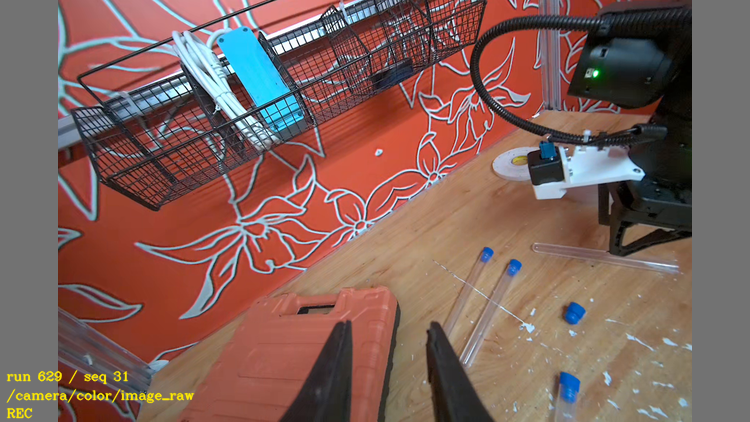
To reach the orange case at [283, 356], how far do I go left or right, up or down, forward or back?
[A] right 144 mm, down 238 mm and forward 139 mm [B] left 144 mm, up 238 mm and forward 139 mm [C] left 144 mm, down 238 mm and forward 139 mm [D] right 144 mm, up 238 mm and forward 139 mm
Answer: [C]
